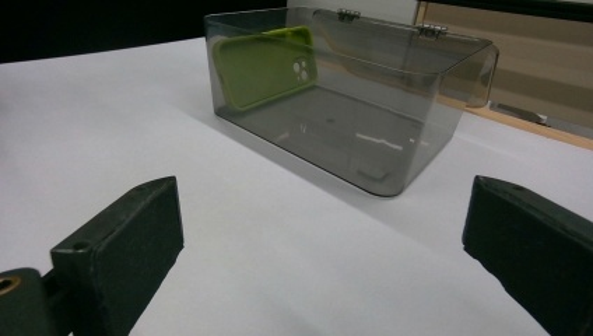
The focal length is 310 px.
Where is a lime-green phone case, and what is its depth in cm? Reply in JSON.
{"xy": [265, 62], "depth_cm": 25.1}
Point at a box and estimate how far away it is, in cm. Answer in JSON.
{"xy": [340, 83], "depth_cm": 21.4}
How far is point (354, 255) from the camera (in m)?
0.190
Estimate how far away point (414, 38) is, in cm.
32.6
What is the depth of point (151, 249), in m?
0.074
